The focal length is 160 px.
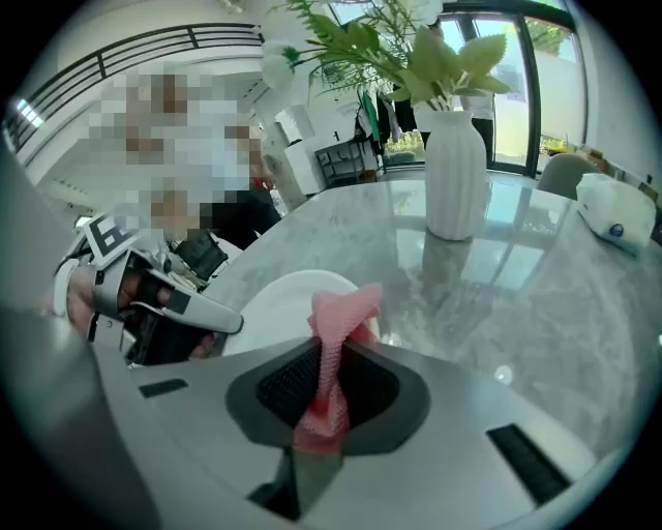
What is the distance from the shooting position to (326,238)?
0.767 feet

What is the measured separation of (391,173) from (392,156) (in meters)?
0.413

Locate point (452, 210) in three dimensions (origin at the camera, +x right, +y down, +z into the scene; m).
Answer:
(0.114, -0.047, 0.119)

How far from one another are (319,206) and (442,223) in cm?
26.5

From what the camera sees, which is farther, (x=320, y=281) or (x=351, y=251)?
(x=351, y=251)

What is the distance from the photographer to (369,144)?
7.194ft

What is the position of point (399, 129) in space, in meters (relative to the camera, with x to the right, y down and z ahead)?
(1.014, -1.922, 1.764)

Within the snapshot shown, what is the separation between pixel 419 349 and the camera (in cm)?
9.2

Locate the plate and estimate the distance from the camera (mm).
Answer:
(278, 301), 167 mm

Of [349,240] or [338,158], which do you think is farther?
[338,158]

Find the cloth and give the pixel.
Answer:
(336,332)

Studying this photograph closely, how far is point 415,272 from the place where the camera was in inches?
5.47

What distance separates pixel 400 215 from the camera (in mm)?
214

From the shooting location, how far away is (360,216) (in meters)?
0.248

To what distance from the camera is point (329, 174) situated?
288.6cm

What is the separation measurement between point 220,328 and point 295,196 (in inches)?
146.64

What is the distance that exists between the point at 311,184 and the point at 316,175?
222 millimetres

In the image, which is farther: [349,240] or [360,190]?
[360,190]

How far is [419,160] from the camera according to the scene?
2.231 meters
